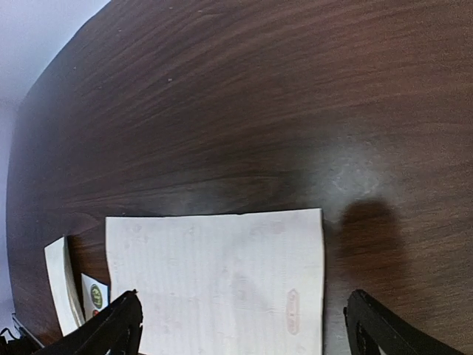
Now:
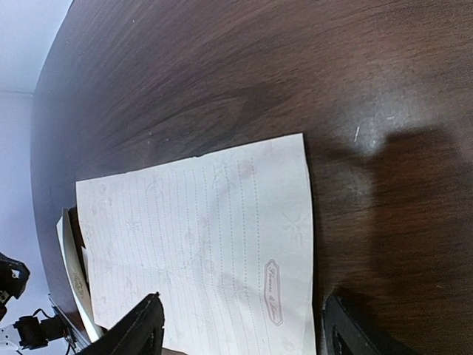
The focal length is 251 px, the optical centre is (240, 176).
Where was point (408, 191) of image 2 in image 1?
[382, 246]
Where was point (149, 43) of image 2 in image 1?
[191, 108]
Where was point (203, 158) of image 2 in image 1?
[243, 216]
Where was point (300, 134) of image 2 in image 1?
[318, 209]
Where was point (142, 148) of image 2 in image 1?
[179, 198]
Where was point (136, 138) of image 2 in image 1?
[172, 189]
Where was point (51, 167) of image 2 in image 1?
[44, 189]
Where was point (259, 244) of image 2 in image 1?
[285, 278]
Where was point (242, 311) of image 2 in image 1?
[266, 326]
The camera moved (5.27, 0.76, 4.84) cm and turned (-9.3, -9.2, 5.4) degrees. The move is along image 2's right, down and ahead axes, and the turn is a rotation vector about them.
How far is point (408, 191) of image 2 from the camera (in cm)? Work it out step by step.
In image 1: (382, 246)
Lens distortion: too large to triangulate
Depth by eye ~ 7.5 cm
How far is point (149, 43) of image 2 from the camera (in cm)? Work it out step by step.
In image 1: (191, 108)
Lens distortion: too large to triangulate
Depth by eye ~ 16.7 cm
